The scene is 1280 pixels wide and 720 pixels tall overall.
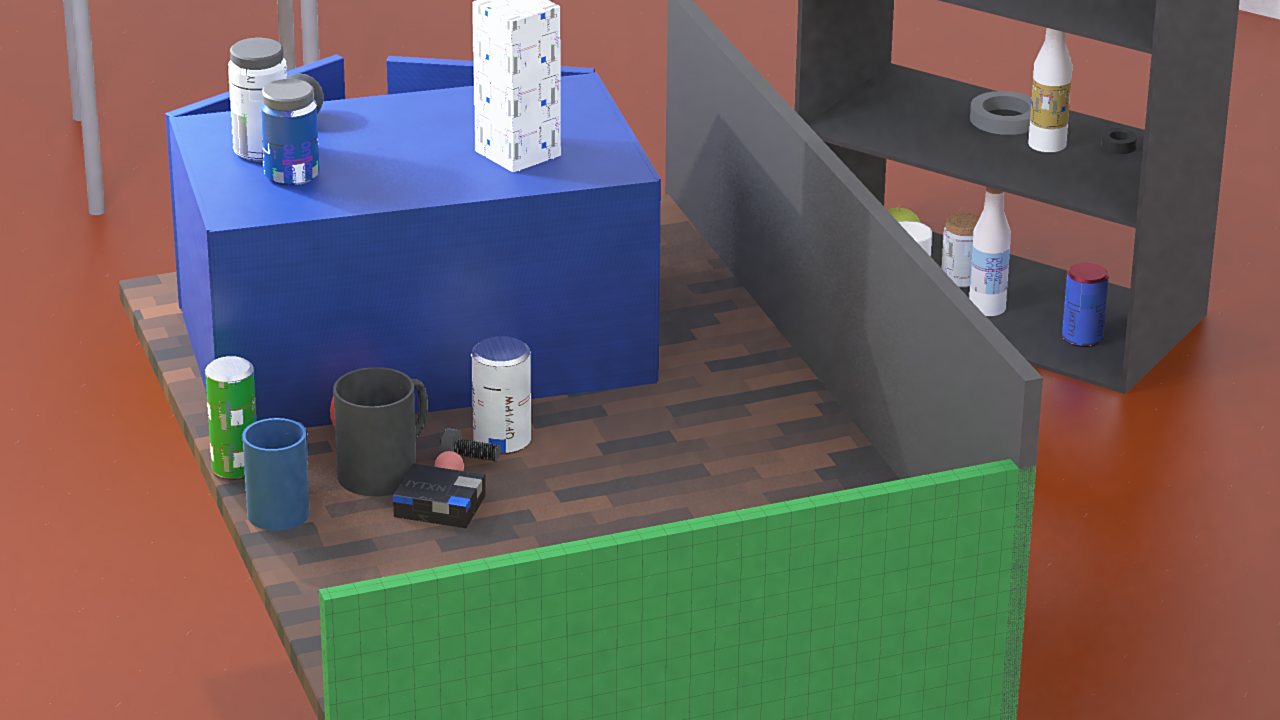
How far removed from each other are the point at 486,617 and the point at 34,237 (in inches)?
100.39

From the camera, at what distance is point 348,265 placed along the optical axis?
3.768 m

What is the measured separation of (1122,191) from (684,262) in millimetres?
1190

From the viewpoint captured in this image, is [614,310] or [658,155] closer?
[614,310]

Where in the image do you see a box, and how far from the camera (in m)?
(517, 81), 3.782 m

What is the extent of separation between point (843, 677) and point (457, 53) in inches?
118.61

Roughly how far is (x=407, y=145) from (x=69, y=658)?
1.078 meters

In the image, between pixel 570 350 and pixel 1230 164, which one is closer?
pixel 570 350

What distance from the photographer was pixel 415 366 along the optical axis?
385.4cm

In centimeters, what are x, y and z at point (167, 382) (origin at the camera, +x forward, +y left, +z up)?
(394.7, 55.8, -2.7)

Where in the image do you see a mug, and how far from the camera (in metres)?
(276, 474), 3.629 metres

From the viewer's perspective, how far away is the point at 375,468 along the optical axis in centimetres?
371.0

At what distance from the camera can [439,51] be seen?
6325 millimetres

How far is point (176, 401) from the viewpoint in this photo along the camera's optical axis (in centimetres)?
390.9

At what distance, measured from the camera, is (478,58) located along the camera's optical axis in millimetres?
3816

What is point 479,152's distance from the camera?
3876 millimetres

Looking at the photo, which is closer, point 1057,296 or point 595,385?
point 595,385

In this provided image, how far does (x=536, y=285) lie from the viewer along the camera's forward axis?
12.611 feet

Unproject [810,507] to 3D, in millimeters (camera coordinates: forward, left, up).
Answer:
(3380, -172, -149)
